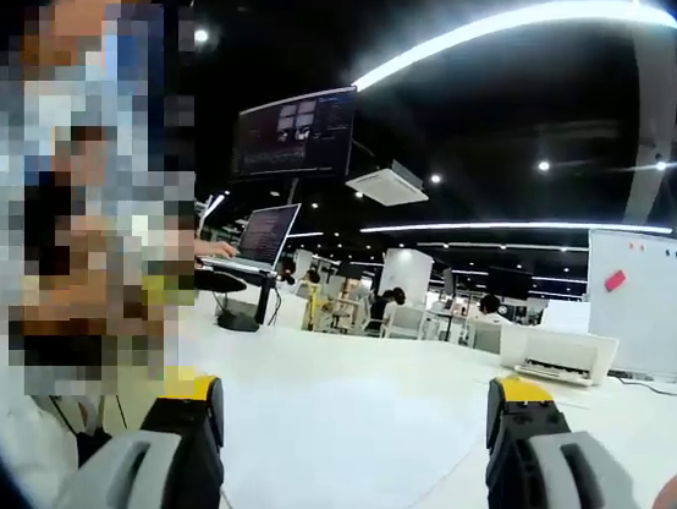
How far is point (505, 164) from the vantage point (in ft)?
8.623

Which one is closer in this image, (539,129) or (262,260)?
(262,260)

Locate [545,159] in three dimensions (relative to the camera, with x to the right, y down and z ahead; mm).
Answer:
(2440, -1181, 2178)

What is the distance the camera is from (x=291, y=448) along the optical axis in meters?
0.160

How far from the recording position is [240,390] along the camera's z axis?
242mm

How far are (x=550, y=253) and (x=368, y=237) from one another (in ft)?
13.673

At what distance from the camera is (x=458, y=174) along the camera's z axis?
10.627ft

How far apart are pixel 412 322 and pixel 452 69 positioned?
3.015 m

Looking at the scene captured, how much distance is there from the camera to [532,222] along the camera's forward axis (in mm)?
3381

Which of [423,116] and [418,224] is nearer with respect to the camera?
[423,116]

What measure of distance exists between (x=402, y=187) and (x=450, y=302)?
185.0 cm

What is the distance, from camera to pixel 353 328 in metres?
4.621

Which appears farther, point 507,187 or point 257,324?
point 507,187

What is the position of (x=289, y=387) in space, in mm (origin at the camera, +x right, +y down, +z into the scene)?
(-65, 168, 294)

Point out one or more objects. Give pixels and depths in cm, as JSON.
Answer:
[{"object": "stand", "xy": [264, 300], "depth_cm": 94.3}, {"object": "monitor", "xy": [295, 131], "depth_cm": 90.5}, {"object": "printer", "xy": [561, 355], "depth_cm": 52.3}]

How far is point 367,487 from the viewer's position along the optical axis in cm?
12.4

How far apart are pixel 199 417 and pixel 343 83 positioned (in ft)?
9.257

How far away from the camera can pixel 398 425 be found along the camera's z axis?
0.774 ft
